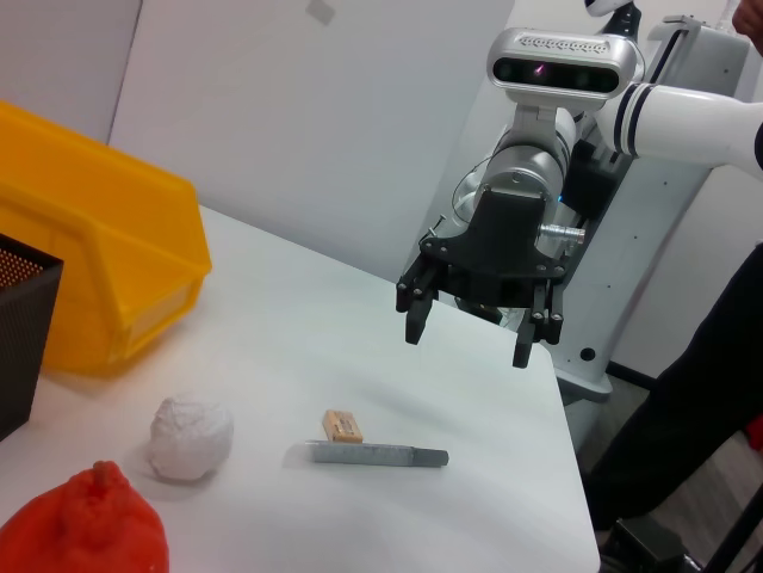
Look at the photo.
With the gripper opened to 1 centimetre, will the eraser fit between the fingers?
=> no
